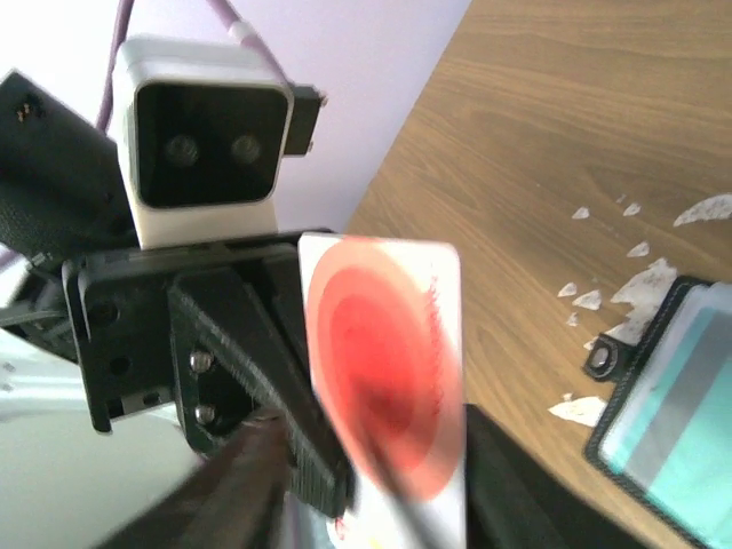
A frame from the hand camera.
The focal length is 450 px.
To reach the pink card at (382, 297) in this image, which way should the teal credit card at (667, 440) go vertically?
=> up
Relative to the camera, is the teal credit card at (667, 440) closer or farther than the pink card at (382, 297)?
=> farther
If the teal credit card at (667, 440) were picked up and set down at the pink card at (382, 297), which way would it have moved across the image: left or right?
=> left
